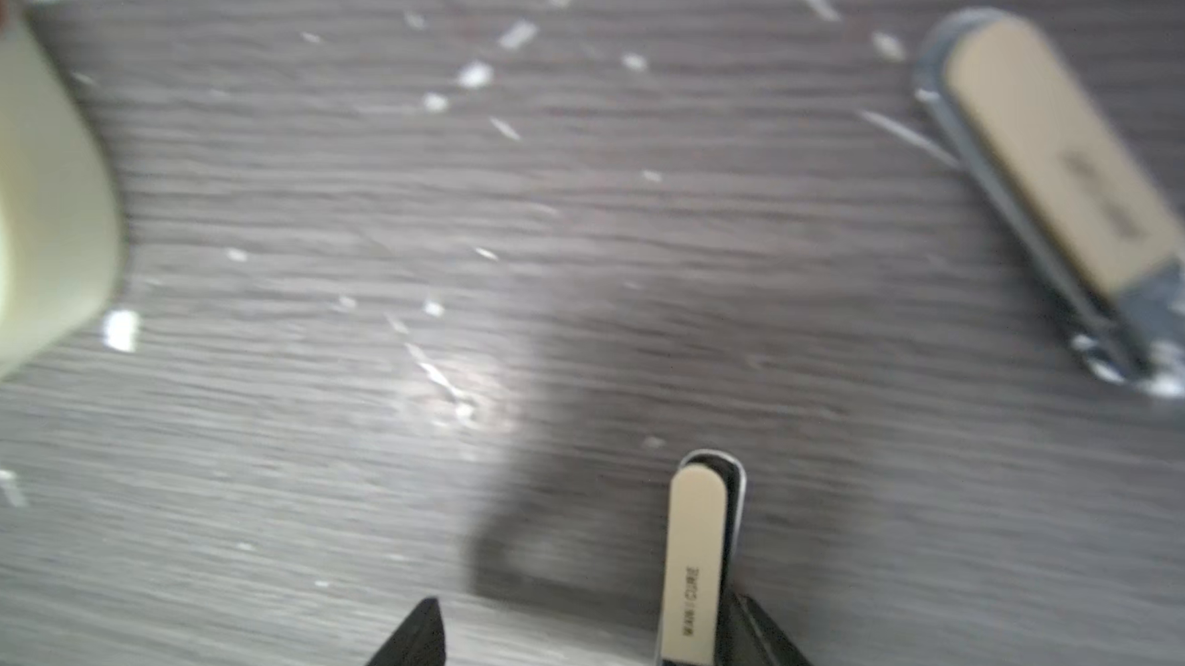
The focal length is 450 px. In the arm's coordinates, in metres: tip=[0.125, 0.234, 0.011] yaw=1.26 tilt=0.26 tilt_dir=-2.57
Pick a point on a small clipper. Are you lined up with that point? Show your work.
Small clipper: at (696, 568)
Going straight down, the gripper lands at: (608, 599)
Gap right in the image: about 0.018 m
Gap up in the image: about 0.015 m
Image right, in the arm's axes = (cos(yaw), sin(yaw)) = (cos(1.26), sin(1.26)) = (0.306, 0.952)
Image up, in the arm's axes = (-sin(yaw), cos(yaw)) = (-0.952, 0.306)
Move = gap right * image right + gap up * image up = 0.018 * (0.306, 0.952) + 0.015 * (-0.952, 0.306) = (-0.009, 0.022) m
New position = tip + move = (0.125, 0.234) + (-0.009, 0.022) = (0.116, 0.256) m
Length of the move = sqrt((-0.009)^2 + 0.022^2) = 0.024 m
Lined up (within 0.02 m)? 0.024 >= 0.02, so no
